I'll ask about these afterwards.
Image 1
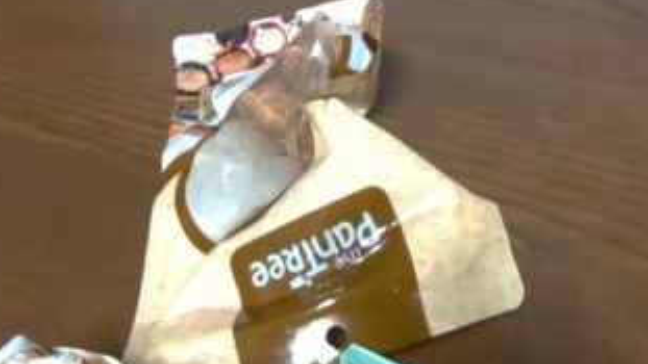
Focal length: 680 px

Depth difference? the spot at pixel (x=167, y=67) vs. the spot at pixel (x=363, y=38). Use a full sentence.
The spot at pixel (x=167, y=67) is more remote from the camera than the spot at pixel (x=363, y=38) by 0.084 m.
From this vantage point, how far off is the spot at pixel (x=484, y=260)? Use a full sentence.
The spot at pixel (x=484, y=260) has a depth from the camera of 0.260 m.
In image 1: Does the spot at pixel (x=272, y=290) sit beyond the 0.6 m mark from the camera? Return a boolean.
false
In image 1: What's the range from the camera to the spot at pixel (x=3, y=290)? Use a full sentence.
The depth at the spot at pixel (x=3, y=290) is 0.308 m.
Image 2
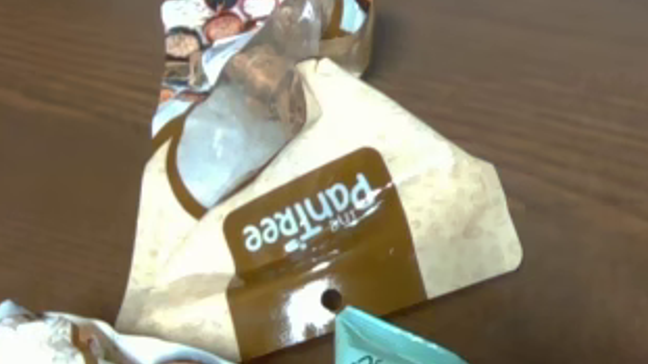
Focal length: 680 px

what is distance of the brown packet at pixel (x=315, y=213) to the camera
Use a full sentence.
Relative to the camera, the brown packet at pixel (x=315, y=213) sits at a depth of 0.262 m.
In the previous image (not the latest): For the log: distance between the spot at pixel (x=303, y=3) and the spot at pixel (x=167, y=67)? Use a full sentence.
The spot at pixel (x=167, y=67) lies at a distance from the spot at pixel (x=303, y=3) of about 0.106 m.
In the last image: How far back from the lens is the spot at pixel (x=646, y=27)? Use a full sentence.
From the lens, the spot at pixel (x=646, y=27) is about 0.379 m away.
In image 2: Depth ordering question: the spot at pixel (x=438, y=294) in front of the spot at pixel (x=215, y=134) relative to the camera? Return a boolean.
true
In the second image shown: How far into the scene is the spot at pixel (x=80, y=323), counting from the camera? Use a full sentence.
The camera's distance to the spot at pixel (x=80, y=323) comes out to 0.218 m.
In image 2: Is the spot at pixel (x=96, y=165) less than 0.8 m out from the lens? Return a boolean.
true
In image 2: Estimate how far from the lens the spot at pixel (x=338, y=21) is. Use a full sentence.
From where the picture was taken, the spot at pixel (x=338, y=21) is about 0.326 m away.
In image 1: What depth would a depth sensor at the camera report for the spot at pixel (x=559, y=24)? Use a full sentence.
The camera's distance to the spot at pixel (x=559, y=24) comes out to 0.429 m.
